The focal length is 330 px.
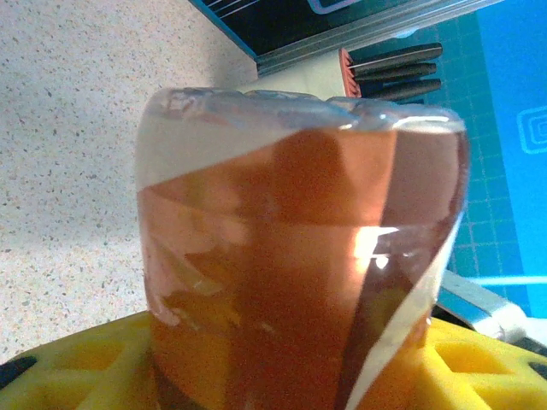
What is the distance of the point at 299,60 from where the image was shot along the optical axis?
69.9 cm

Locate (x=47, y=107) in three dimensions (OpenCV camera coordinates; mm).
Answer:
(-183, -79, 267)

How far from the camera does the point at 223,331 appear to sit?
0.173 feet

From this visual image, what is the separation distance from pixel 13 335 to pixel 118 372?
22.7 centimetres

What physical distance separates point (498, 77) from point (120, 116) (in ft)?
1.99

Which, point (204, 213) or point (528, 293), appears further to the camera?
point (528, 293)

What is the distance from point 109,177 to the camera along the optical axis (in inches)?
12.31

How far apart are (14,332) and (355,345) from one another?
262 millimetres

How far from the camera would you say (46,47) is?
0.27m

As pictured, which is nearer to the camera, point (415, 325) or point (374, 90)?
point (415, 325)

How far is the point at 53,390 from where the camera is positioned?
5.8cm

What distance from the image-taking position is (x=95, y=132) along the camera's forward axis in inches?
11.98

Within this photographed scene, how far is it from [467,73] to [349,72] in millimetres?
288

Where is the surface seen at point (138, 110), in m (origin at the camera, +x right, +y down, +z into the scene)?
(-0.146, -0.102, 0.359)

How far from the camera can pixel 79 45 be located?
30.2cm

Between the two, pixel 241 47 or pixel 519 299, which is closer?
pixel 519 299

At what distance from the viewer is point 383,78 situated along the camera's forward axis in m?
0.48

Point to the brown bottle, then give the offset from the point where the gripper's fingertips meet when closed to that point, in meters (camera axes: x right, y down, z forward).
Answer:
[291, 282], offset (0.001, -0.023, -0.043)
